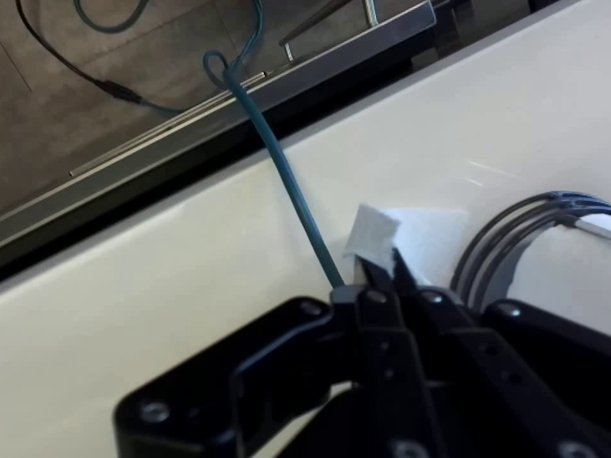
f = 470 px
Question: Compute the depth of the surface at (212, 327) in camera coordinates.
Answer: About 34.4cm.

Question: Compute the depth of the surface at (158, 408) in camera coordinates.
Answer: About 8.5cm.

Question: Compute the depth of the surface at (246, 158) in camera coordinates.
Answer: About 34.3cm.

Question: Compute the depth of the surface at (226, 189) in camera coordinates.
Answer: About 31.8cm.

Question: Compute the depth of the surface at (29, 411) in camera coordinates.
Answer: About 33.8cm.

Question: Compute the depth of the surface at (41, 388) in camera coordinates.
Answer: About 33.5cm.

